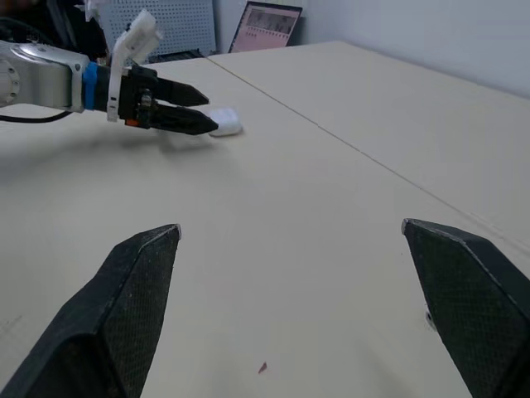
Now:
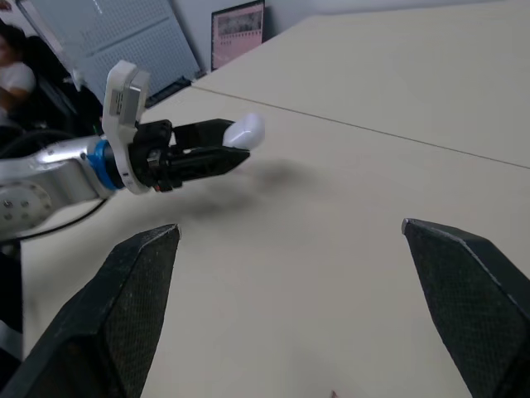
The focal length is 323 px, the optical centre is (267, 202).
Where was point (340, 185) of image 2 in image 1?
[317, 194]
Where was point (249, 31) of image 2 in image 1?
[277, 32]
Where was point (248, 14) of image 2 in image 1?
[282, 16]
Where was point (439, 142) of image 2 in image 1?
[420, 188]
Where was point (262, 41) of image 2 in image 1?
[287, 45]
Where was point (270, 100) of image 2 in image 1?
[276, 97]
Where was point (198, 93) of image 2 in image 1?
[208, 66]
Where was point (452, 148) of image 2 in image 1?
[431, 197]
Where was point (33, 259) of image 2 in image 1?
out of view
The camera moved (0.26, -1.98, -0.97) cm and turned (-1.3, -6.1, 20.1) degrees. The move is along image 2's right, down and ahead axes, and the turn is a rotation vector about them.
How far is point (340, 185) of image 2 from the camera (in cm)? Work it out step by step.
Same point in image 1: (317, 194)
Lens distortion: small
Corrected for the turn = (317, 194) rotated by (1.3, 6.1, -20.1) degrees = (345, 163)
Disparity in y = 163 - 185 = -22 px
Pixels from centre = 163 - 202 = -39 px
Depth = (focal length * move down - pixels from centre * move ahead) / disparity = (323 * (-1.98) - (-39) * (-0.97)) / (-22) = (-639.54 - 37.83) / (-22) = -677.37 / (-22) = 30.8 cm
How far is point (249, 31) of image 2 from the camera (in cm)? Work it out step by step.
Same point in image 1: (277, 32)
Lens distortion: small
Corrected for the turn = (277, 32) rotated by (1.3, 6.1, -20.1) degrees = (250, 24)
Disparity in y = 24 - 31 = -7 px, too small to triangulate
Depth by eye: about 112.1 cm
